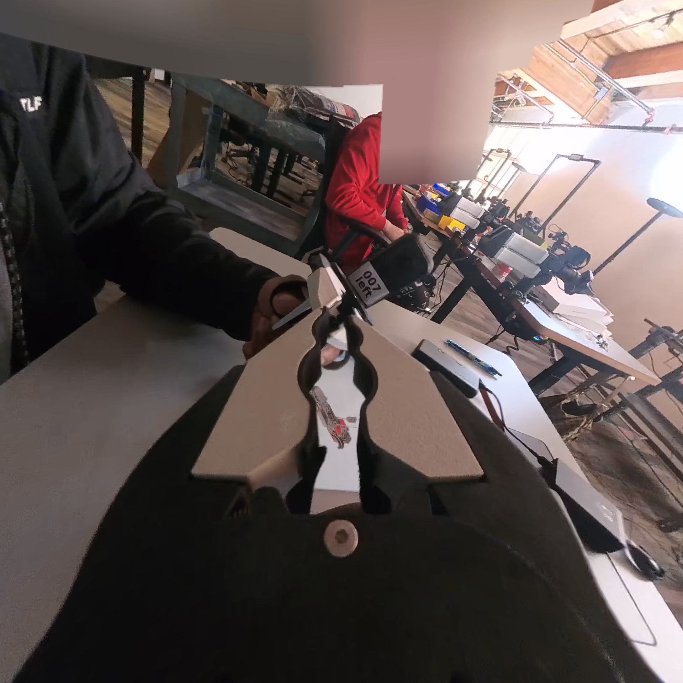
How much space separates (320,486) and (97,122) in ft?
1.329

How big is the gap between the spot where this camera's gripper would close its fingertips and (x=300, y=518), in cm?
11.1

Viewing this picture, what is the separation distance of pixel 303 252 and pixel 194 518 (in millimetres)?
1450

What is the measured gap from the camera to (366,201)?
1.230m

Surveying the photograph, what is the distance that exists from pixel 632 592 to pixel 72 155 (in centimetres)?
77.0

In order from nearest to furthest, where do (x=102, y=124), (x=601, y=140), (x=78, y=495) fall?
(x=78, y=495) < (x=102, y=124) < (x=601, y=140)

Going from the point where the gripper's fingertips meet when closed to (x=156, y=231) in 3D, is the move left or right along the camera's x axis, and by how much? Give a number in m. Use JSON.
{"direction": "left", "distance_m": 0.209}

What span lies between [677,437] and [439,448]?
3.588 m

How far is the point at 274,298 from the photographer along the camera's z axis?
0.285 m

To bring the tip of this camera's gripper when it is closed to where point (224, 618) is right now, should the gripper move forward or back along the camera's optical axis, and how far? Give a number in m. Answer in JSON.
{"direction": "back", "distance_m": 0.111}

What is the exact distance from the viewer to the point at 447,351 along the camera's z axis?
615 millimetres

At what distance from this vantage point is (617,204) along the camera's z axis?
3876 mm

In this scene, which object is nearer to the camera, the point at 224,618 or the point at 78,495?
the point at 224,618

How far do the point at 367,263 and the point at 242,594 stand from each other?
0.919 ft

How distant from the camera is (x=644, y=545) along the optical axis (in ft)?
5.720

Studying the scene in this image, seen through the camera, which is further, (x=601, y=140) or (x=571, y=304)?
(x=601, y=140)

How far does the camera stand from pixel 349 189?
1.123 m

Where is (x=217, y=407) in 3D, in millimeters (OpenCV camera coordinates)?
(-35, 19, 80)

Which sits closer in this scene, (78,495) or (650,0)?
(78,495)

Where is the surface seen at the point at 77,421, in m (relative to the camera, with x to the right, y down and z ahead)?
(-0.218, 0.066, 0.236)

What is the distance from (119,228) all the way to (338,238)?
103.8 cm

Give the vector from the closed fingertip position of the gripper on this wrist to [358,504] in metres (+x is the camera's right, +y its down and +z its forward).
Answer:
(0.019, 0.178, 0.134)

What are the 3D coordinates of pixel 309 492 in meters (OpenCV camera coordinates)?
(-0.030, 0.143, 0.273)

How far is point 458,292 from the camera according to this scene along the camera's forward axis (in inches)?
85.59

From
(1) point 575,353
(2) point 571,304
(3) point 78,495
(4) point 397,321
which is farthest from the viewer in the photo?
(2) point 571,304

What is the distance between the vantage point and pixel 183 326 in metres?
0.355

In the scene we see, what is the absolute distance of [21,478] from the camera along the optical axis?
198mm
